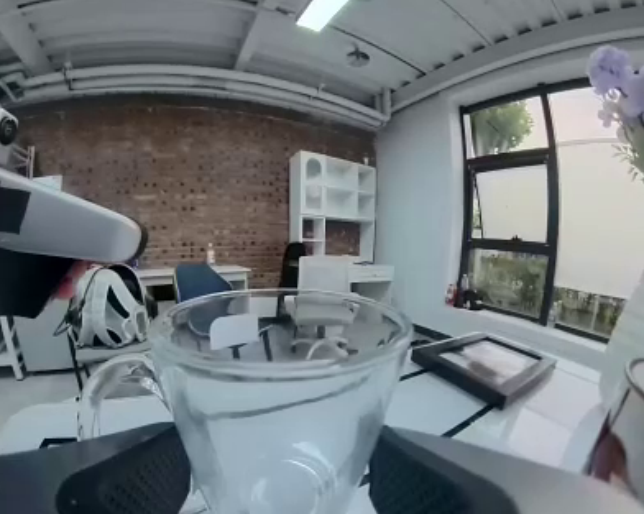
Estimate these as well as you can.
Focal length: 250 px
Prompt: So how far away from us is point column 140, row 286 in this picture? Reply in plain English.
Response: Point column 140, row 286 is at a depth of 119cm.

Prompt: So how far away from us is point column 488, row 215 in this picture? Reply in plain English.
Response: Point column 488, row 215 is at a depth of 250cm.

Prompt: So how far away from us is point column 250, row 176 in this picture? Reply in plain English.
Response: Point column 250, row 176 is at a depth of 258cm.

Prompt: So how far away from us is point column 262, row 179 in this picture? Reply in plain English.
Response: Point column 262, row 179 is at a depth of 265cm.

